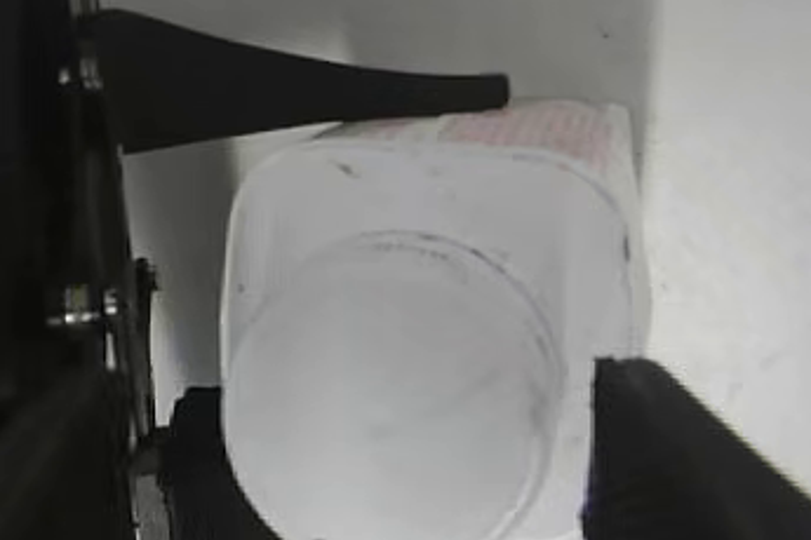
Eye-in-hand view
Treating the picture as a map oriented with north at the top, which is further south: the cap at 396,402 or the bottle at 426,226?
the cap
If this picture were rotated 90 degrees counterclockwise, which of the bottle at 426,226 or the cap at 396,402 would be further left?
the bottle
